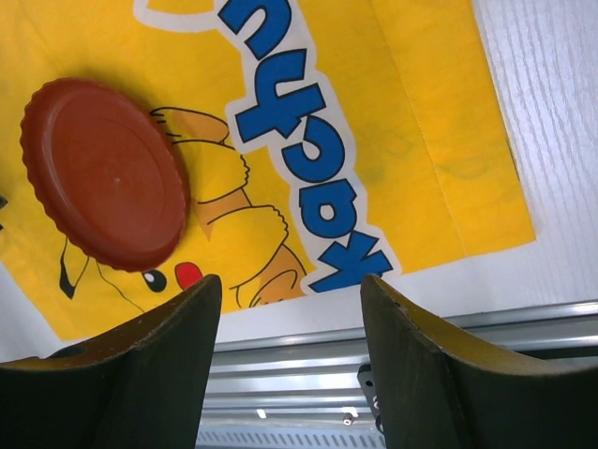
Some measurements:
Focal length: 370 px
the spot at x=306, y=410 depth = 15.2 inches
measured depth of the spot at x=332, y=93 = 9.5 inches
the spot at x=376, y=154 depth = 9.8 inches
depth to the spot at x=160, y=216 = 12.9 inches
